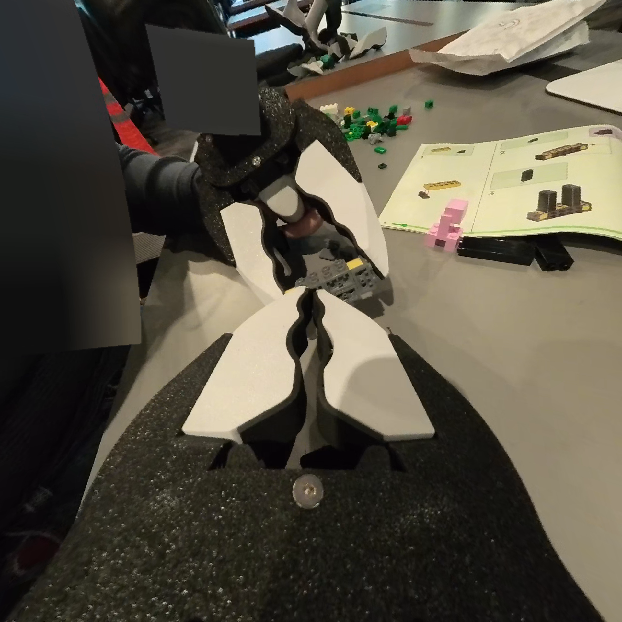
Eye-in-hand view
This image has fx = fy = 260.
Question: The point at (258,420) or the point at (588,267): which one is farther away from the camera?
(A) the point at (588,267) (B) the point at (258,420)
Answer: A

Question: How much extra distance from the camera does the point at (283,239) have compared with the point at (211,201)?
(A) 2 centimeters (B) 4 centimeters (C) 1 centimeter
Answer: B

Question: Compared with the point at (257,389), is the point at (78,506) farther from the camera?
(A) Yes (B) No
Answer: A

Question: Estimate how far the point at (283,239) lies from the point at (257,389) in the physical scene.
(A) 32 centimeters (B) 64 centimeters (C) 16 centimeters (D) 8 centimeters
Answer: C

